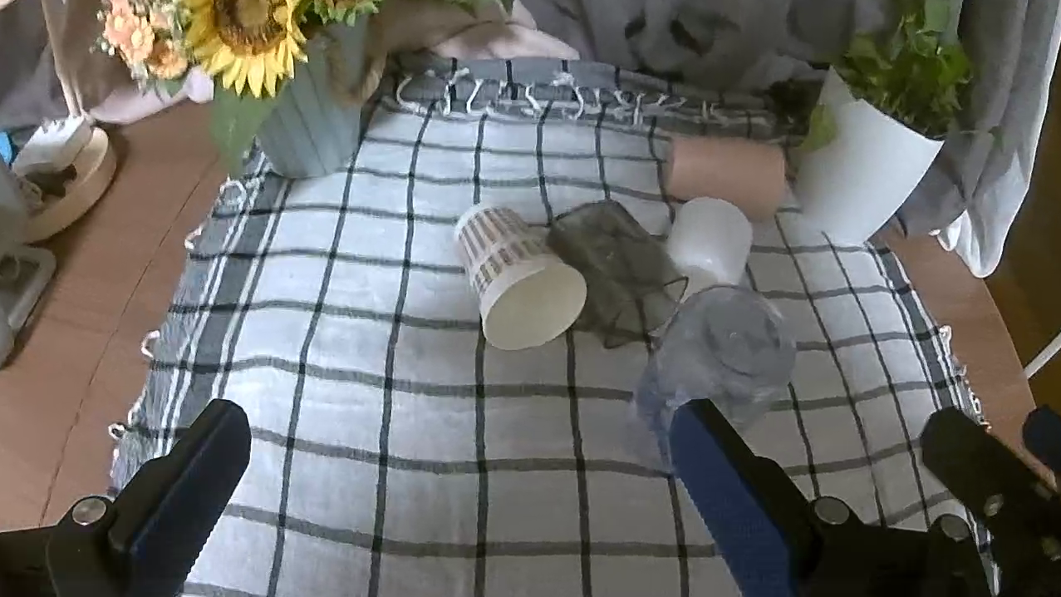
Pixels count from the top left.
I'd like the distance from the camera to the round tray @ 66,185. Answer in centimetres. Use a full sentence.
The distance from the camera to the round tray @ 66,185 is 42.7cm.
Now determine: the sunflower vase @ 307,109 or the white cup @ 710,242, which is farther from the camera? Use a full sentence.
Between the sunflower vase @ 307,109 and the white cup @ 710,242, the greater distance from the camera belongs to the sunflower vase.
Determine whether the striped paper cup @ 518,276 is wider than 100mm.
Nope.
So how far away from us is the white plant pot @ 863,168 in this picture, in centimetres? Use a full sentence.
Relative to the camera, the white plant pot @ 863,168 sits at a depth of 35.0cm.
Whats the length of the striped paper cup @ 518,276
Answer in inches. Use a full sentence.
From one end to the other, the striped paper cup @ 518,276 is roughly 3.9in.
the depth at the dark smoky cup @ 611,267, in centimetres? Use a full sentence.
From the lens, the dark smoky cup @ 611,267 is about 33.8cm away.
